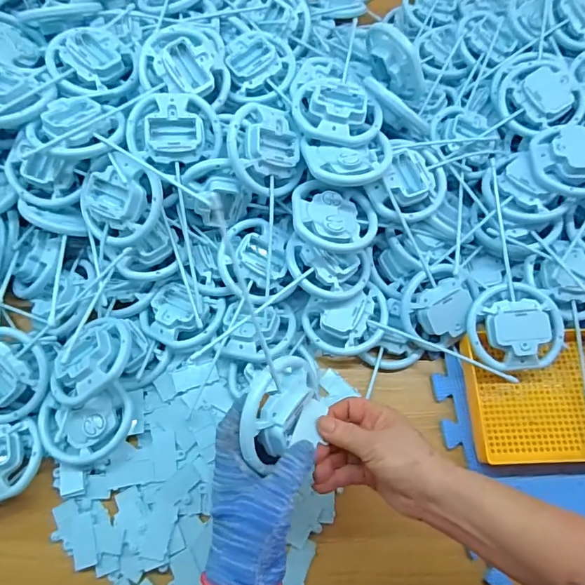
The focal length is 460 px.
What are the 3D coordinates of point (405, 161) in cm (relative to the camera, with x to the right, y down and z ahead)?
(13.5, -15.5, 54.4)

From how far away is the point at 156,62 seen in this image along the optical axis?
1.758ft

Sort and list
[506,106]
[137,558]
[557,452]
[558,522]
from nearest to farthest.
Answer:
1. [558,522]
2. [137,558]
3. [557,452]
4. [506,106]

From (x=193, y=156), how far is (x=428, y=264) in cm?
31.2

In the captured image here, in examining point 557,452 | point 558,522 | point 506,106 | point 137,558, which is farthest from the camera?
point 506,106

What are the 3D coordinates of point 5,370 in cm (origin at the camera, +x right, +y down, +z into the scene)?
(-31.4, 8.6, 50.1)

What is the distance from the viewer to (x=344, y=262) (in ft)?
1.80

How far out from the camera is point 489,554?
0.34 metres

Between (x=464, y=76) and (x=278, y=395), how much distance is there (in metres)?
0.57

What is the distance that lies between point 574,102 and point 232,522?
0.64 meters

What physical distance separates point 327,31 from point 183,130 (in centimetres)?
37.4

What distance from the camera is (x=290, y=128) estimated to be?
53.6 cm

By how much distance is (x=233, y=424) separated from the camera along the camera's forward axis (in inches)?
14.86

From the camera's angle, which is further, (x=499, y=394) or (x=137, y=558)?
(x=499, y=394)

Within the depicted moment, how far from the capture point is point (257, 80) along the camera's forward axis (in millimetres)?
583

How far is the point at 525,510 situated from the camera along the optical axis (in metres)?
0.33

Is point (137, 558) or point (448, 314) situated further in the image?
point (448, 314)

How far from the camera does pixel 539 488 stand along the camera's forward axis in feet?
1.74

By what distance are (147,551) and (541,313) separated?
50.2 cm

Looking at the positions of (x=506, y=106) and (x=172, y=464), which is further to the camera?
(x=506, y=106)

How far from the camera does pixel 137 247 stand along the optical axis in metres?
0.53

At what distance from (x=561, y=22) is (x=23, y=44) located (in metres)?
0.75

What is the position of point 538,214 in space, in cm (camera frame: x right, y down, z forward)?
(29.5, -9.3, 54.9)
